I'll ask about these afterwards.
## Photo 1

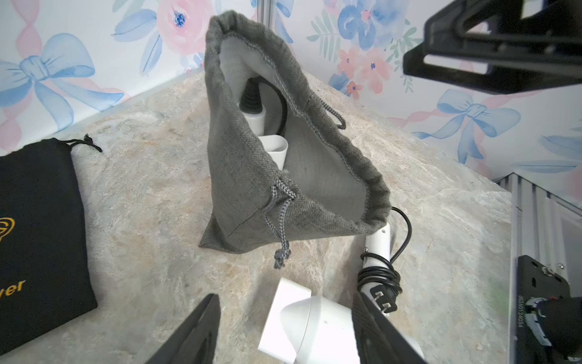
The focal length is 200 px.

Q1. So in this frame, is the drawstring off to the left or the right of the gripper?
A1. left

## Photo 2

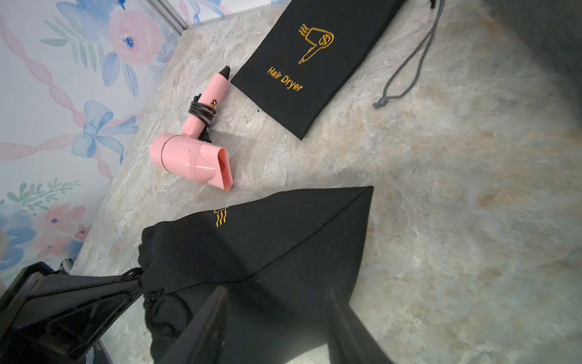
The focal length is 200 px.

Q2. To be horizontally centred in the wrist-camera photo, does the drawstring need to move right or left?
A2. left

